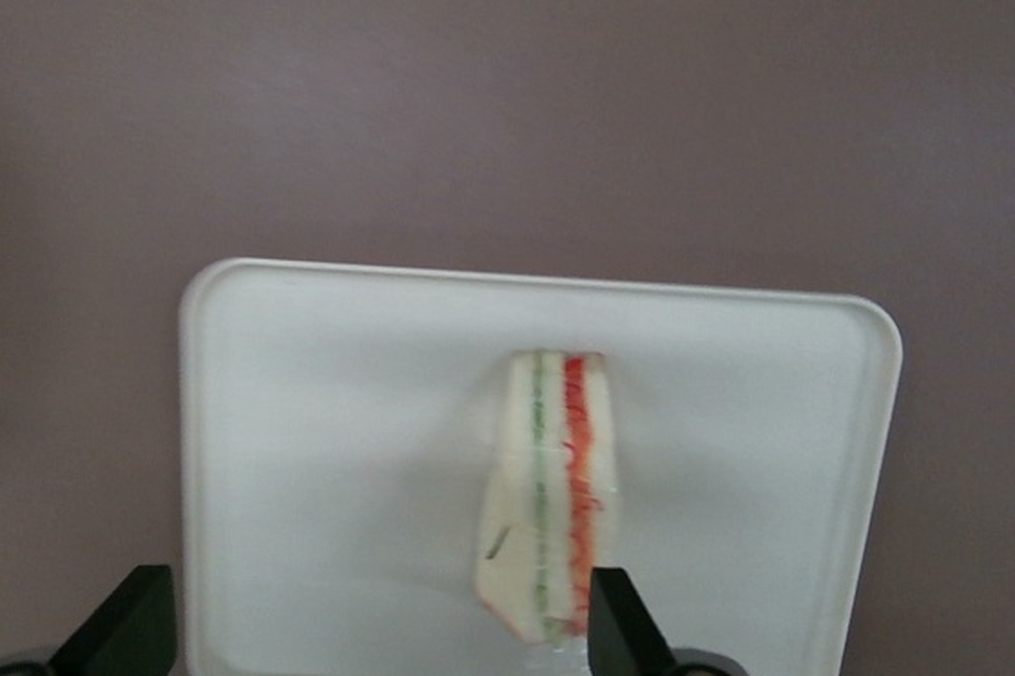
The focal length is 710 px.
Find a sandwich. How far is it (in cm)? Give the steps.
Pixel: (550, 495)
Edges: (533, 643), (565, 355)
Span in pixels = √((565 − 533)² + (643 − 355)²) = 290 px
True span ≈ 14.2 cm
Depth = focal length × true span ÷ span in pixels = 710 × 14.2 ÷ 290 = 34.8 cm
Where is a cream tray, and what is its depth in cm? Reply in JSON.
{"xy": [327, 450], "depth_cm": 38.7}
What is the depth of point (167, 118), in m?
0.35
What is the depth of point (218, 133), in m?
0.36
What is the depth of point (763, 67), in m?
0.35
